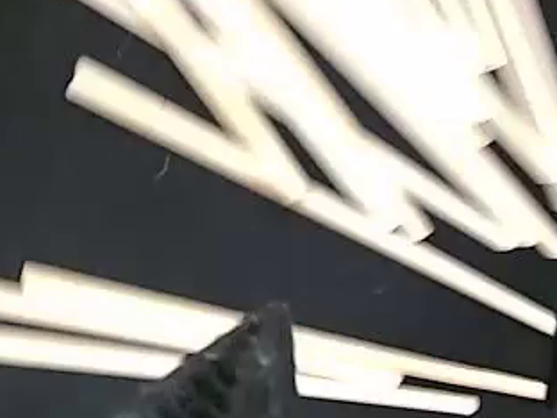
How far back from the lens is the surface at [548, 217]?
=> It's about 26.6 centimetres away.
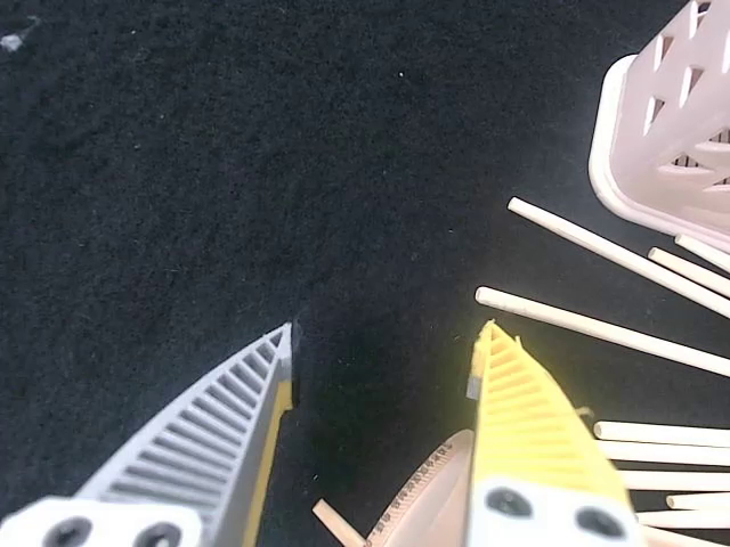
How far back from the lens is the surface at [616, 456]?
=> It's about 16.5 centimetres away.
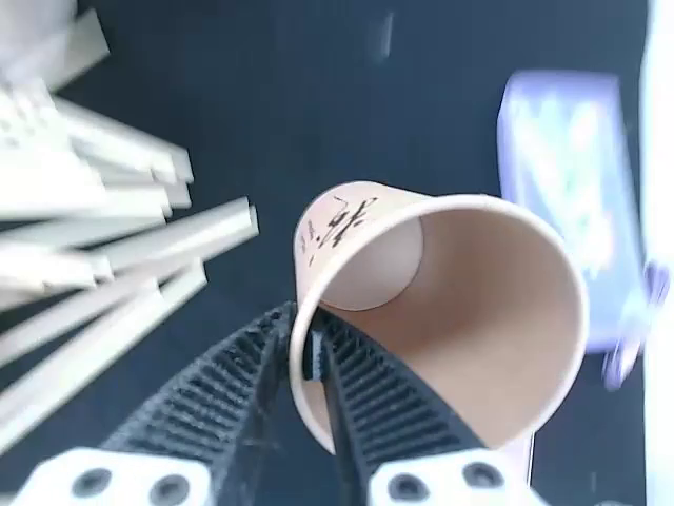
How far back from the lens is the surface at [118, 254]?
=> It's about 28.2 centimetres away.
